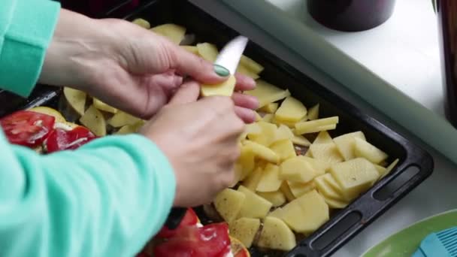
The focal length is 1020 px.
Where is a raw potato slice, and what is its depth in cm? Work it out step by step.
Location: (306, 213)
Endpoints: (286, 222), (326, 204)
Apparent span = √((326 - 286)² + (222 - 204)²) = 44 px
Physical span ≈ 4.5 cm
Depth = focal length · physical span / apparent span = 1020 · 4.5 / 44 = 104.3 cm
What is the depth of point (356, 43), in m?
1.145
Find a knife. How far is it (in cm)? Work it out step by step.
Location: (220, 89)
Endpoints: (170, 228), (240, 35)
Apparent span = √((240 - 170)² + (228 - 35)²) = 205 px
Physical span ≈ 20.5 cm
Depth = focal length · physical span / apparent span = 1020 · 20.5 / 205 = 102.0 cm
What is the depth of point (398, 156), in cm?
106.0
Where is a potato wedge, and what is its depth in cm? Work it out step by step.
Location: (276, 235)
Endpoints: (263, 226), (294, 246)
Apparent span = √((294 - 263)² + (246 - 226)²) = 37 px
Physical span ≈ 3.7 cm
Depth = focal length · physical span / apparent span = 1020 · 3.7 / 37 = 102.0 cm
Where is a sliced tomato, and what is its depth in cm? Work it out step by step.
Location: (68, 139)
Endpoints: (46, 143), (93, 134)
Apparent span = √((93 - 46)² + (143 - 134)²) = 48 px
Physical span ≈ 5.0 cm
Depth = focal length · physical span / apparent span = 1020 · 5.0 / 48 = 106.2 cm
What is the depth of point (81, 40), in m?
0.974
